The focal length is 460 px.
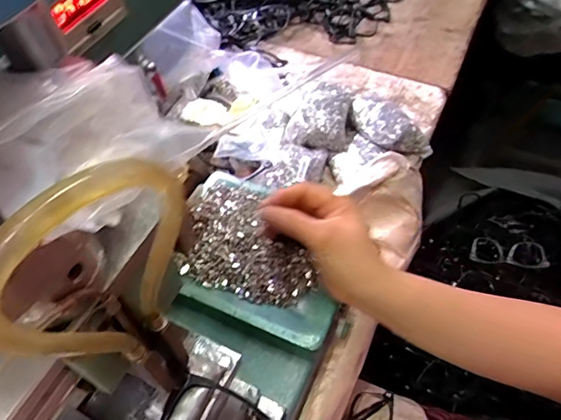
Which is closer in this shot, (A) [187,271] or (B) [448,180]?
(A) [187,271]

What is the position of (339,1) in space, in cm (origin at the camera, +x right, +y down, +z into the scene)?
(10.8, -37.9, 83.5)

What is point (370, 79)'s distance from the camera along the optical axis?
2.401 ft

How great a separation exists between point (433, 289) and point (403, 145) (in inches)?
10.30

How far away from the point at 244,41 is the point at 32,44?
27.73 inches

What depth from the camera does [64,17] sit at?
0.209 metres

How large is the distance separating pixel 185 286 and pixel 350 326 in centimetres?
17.1

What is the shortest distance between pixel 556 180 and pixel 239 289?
0.868 m

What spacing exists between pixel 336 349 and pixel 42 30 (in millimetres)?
406

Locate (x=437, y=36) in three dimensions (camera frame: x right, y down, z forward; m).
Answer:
(0.268, -0.297, 0.784)

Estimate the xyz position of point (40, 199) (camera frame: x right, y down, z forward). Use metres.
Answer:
(-0.058, -0.002, 0.112)

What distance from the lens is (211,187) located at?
51.7 centimetres

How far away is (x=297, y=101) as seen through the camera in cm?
62.7

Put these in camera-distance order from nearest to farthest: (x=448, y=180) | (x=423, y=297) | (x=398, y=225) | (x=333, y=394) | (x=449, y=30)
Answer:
(x=423, y=297) → (x=333, y=394) → (x=398, y=225) → (x=449, y=30) → (x=448, y=180)

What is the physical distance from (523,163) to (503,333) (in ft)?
3.834

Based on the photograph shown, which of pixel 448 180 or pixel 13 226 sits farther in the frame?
pixel 448 180

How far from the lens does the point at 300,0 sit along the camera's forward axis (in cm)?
86.8

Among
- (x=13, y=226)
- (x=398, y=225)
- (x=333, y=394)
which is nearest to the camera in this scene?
(x=13, y=226)

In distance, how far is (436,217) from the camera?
0.957 meters

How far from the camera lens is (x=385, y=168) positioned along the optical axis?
22.12 inches

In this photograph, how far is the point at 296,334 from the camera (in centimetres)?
41.3

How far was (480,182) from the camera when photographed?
1008 mm

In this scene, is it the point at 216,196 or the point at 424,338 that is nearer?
the point at 424,338
